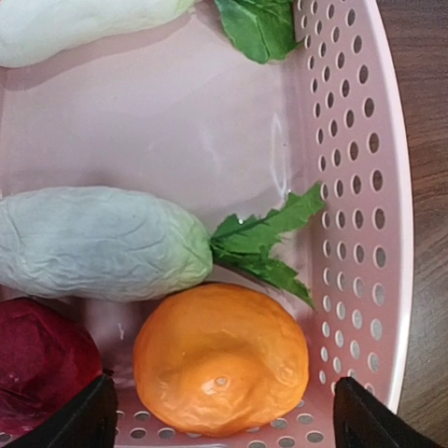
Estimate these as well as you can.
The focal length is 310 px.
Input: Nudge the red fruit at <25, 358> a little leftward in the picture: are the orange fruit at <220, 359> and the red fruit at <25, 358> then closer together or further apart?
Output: further apart
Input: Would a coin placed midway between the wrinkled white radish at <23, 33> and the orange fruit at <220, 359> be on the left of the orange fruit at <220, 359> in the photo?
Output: yes
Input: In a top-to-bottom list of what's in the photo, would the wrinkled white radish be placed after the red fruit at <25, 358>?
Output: no
